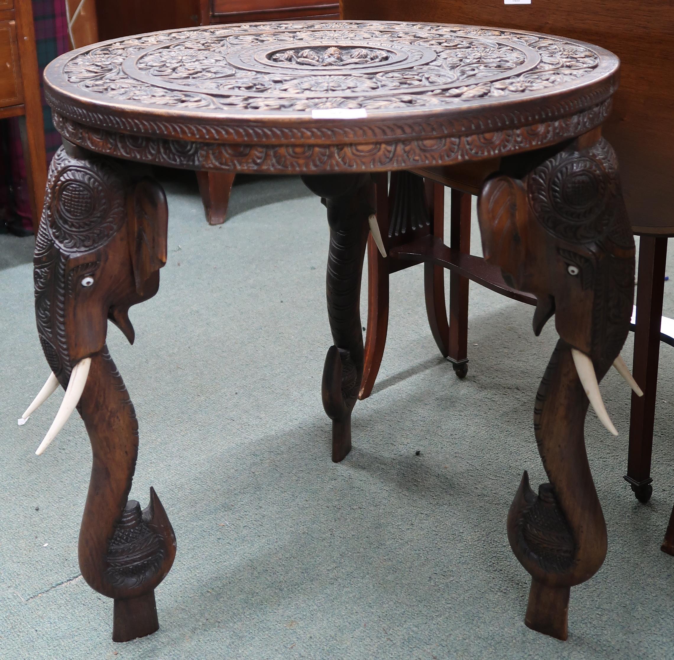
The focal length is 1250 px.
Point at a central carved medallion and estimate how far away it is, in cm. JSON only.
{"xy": [330, 56], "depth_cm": 145.0}
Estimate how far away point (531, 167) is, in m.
1.280
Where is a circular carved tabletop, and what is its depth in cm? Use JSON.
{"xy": [327, 94], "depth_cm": 124.2}
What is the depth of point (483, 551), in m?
1.626
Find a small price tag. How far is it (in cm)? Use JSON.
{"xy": [340, 113], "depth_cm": 116.1}
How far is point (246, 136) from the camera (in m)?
1.173
